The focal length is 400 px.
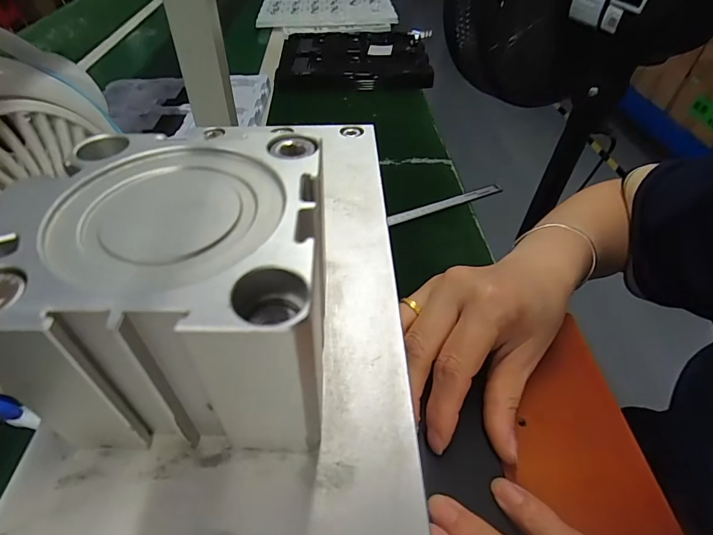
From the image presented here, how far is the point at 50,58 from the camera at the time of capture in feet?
0.913

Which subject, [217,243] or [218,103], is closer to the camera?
[217,243]

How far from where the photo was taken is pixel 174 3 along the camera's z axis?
14.05 inches

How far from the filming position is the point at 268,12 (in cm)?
118.5

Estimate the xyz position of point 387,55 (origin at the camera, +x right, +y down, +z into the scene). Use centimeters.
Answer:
(6.7, -46.2, 88.8)

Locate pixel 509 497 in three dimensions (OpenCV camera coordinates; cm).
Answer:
(6.9, 10.4, 18.9)

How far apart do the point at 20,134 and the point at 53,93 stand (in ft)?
0.152

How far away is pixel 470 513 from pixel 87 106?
36.6cm

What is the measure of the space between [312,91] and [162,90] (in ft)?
0.938

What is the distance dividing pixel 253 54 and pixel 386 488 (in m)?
1.234

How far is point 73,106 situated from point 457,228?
41.4cm

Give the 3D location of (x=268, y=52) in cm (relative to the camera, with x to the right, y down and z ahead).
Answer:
(-22.0, -54.0, 99.7)

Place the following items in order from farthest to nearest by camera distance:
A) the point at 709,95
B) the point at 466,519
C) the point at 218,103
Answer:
the point at 709,95
the point at 218,103
the point at 466,519

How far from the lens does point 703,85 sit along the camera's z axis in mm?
1694

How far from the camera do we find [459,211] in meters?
0.537

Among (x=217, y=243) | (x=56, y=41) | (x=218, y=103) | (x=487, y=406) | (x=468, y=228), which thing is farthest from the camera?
(x=56, y=41)

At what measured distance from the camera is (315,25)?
1.066 m

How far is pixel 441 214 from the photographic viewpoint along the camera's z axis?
1.748ft

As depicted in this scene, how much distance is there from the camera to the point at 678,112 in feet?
5.902

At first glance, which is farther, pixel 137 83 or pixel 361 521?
pixel 137 83

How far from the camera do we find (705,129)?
176.0 centimetres

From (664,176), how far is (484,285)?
0.790 ft

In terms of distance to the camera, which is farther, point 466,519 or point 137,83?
point 137,83
